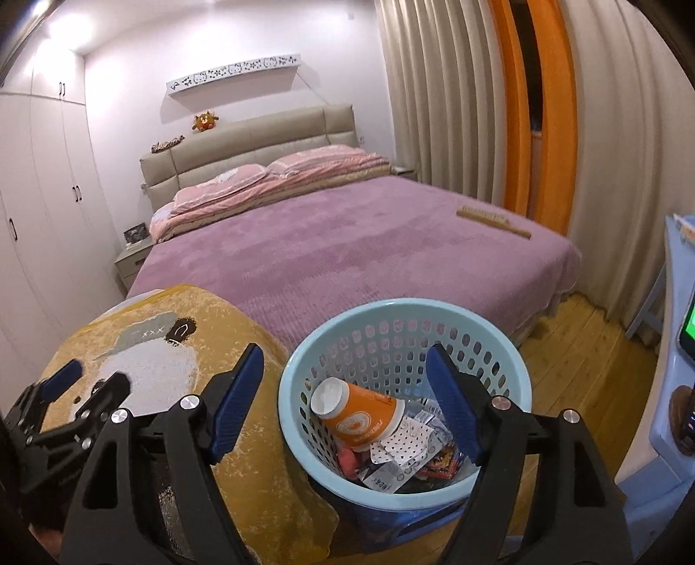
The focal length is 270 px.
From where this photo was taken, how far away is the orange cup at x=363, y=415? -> 28.9 centimeters
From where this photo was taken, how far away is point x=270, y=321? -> 62.7 centimeters
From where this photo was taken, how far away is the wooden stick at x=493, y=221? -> 95.2 centimeters
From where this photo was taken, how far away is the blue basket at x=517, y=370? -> 23.6 centimeters
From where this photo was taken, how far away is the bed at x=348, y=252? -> 87.7 centimeters
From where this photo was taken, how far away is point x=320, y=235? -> 102.6 centimeters
